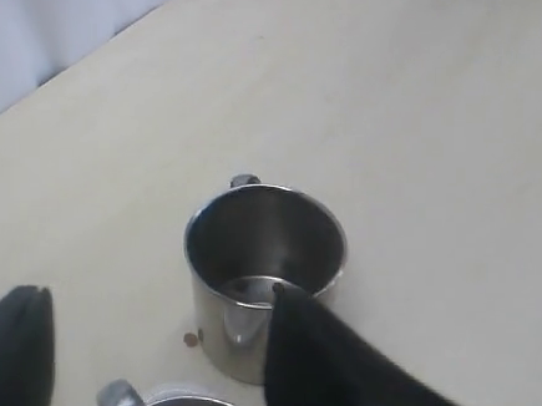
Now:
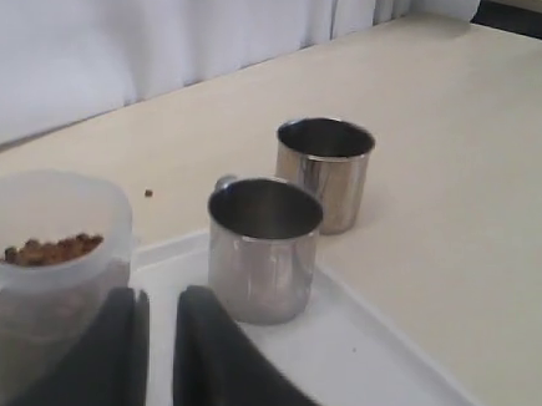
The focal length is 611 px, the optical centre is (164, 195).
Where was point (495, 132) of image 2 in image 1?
[475, 98]
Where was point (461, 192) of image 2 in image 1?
[461, 232]
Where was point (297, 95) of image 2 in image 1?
[198, 73]
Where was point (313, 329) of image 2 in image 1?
out of view
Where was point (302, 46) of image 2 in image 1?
out of view
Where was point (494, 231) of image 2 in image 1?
[529, 311]
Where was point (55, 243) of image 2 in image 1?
out of view
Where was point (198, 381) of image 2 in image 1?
on the gripper
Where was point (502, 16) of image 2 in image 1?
out of view
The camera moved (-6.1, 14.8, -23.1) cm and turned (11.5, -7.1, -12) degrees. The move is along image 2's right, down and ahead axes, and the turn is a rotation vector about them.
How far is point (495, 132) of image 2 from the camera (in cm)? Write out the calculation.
In image 1: (475, 98)
Lens distortion: small
With the camera's turn undone = (475, 98) rotated by (-11.5, 7.1, 12) degrees = (578, 298)
Shift in y = 298 − 132 = 166 px
Pixels from centre = 298 − 195 = 103 px
Depth = (focal length × move down − pixels from centre × move ahead) / shift = (611 × 14.8 − 103 × (-23.1)) / 166 = (9042.8 − (-2379.3)) / 166 = 11422.1 / 166 = 68.8 cm
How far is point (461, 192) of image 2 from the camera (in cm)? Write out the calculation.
In image 1: (461, 232)
Lens distortion: small
With the camera's turn undone = (461, 232) rotated by (-11.5, 7.1, 12) degrees = (547, 443)
Shift in y = 443 − 192 = 251 px
Pixels from centre = 443 − 195 = 248 px
Depth = (focal length × move down − pixels from centre × move ahead) / shift = (611 × 14.8 − 248 × (-23.1)) / 251 = (9042.8 − (-5728.8)) / 251 = 14771.6 / 251 = 58.9 cm
